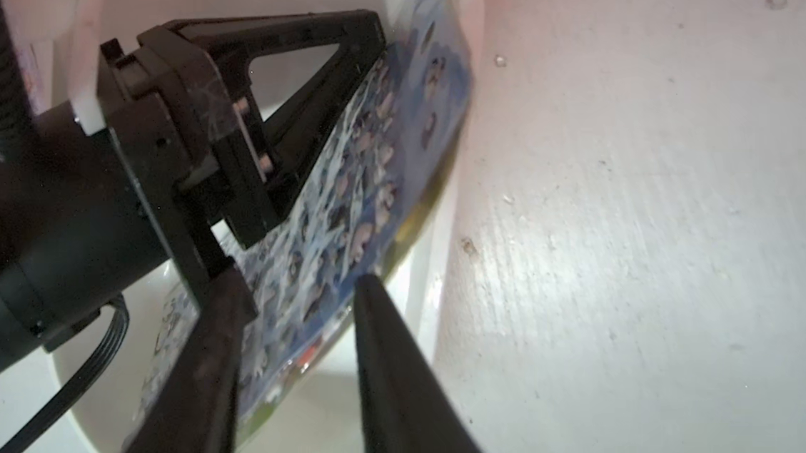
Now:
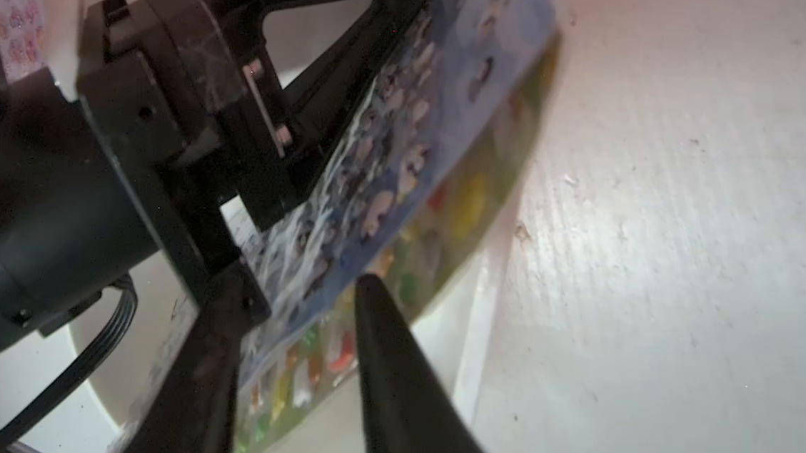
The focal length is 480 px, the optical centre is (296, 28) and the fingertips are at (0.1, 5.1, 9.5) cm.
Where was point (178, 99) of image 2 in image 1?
[187, 132]
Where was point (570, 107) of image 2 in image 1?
[504, 137]
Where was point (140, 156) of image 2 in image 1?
[156, 178]
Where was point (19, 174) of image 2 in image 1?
[40, 200]
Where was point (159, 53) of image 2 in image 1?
[172, 94]
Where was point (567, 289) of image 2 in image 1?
[509, 297]
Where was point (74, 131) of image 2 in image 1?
[90, 161]
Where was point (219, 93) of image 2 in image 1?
[219, 126]
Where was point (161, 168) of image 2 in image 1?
[172, 188]
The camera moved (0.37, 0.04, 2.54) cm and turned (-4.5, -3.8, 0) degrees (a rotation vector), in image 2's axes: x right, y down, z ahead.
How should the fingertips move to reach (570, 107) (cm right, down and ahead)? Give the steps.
In image 1: (504, 137)
Lens distortion: small
Corrected for the turn = (504, 137) rotated by (4.5, 3.8, 0) degrees = (540, 101)
Parallax in x = 540 - 570 = -30 px
Pixels from centre = 540 - 296 = 244 px
Depth = (focal length · move right - pixels from centre · move ahead) / parallax = (480 · 0.37 - 244 · 2.54) / (-30) = (177.6 - 619.76) / (-30) = -442.16 / (-30) = 14.7 cm
Right of the camera = (x - centre x) · depth / focal length = (570 - 296) · 14.7 / 480 = 8.4 cm
Down from the camera = (y - centre y) · depth / focal length = (107 - 28) · 14.7 / 480 = 2.4 cm
Offset = (right, down, depth) - fingertips = (8.4, 2.4, 14.7) - (0.1, 5.1, 9.5) = (8.3, -2.7, 5.2) cm
Would the fingertips close on that exact spot? no
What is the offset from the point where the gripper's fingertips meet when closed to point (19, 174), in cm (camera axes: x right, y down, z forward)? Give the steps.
In image 1: (40, 200)
Lens distortion: small
Corrected for the turn = (40, 200) rotated by (4.5, 3.8, 0) degrees = (85, 154)
Parallax in x = 85 - 19 = 66 px
Pixels from centre = 85 - 296 = -211 px
Depth = (focal length · move right - pixels from centre · move ahead) / parallax = (480 · 0.37 - (-211) · 2.54) / 66 = (177.6 - (-535.94)) / 66 = 713.54 / 66 = 10.8 cm
Right of the camera ≈ -6.2 cm
Down from the camera ≈ 3.1 cm
Offset = (right, down, depth) - fingertips = (-6.2, 3.1, 10.8) - (0.1, 5.1, 9.5) = (-6.3, -2.0, 1.3) cm
Would the fingertips close on that exact spot? no
